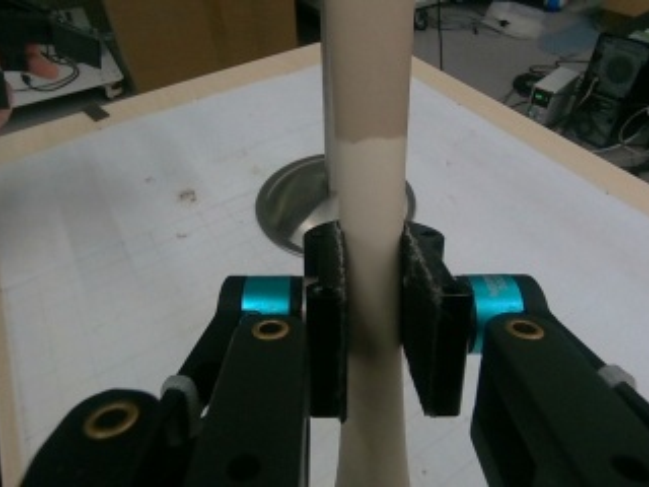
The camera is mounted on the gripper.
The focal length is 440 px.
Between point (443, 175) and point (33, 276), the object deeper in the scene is point (443, 175).
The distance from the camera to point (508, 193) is 415 millimeters.
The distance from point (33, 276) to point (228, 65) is 1864 millimeters.
